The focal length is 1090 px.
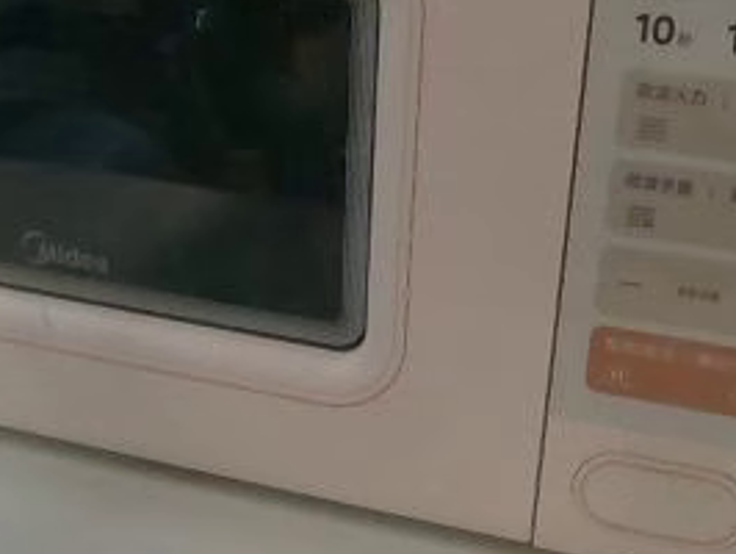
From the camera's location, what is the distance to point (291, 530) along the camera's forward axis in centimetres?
39.3

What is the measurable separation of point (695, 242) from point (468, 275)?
0.232ft

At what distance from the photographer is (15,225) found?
0.402 metres

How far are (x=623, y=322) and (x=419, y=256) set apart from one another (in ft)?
0.220

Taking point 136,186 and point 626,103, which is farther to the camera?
point 136,186

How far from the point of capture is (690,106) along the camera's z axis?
29.9cm

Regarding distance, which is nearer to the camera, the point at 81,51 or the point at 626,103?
the point at 626,103

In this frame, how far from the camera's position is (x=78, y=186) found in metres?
0.386

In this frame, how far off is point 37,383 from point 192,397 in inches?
2.55

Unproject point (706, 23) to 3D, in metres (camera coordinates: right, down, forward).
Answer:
(0.092, -0.069, 0.290)

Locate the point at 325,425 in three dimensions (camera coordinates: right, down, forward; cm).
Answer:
(-1.4, 5.1, 38.0)

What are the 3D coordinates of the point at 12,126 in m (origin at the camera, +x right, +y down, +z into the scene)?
(-0.121, -0.052, 0.385)

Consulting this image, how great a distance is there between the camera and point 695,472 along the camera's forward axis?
33.6 centimetres

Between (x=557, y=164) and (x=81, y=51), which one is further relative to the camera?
(x=81, y=51)

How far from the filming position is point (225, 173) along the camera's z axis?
0.364m

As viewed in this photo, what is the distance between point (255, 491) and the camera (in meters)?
0.416

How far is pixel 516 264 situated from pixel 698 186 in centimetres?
6.0

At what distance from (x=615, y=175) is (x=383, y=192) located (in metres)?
0.073

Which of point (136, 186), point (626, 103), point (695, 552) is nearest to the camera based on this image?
point (626, 103)

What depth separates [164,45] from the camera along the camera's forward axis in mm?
353

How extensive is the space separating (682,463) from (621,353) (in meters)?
0.042

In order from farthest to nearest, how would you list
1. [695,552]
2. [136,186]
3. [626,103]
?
1. [136,186]
2. [695,552]
3. [626,103]

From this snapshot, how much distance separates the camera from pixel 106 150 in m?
0.377
